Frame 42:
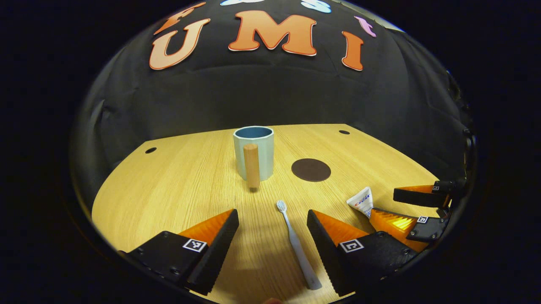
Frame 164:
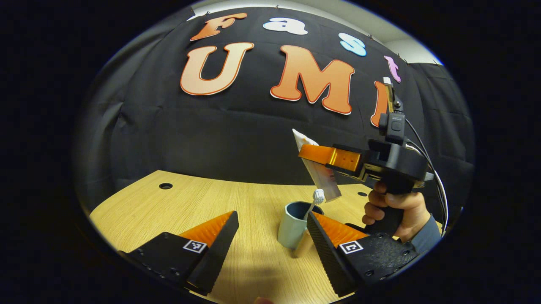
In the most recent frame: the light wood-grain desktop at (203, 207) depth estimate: 14 inches
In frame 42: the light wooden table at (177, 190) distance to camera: 9 inches
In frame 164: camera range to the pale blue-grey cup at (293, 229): 9 inches
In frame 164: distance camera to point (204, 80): 17 inches
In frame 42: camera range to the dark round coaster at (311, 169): 12 inches
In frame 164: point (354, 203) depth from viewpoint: 19 inches
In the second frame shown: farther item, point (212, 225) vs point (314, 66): Point (314, 66)
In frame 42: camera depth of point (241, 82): 17 inches
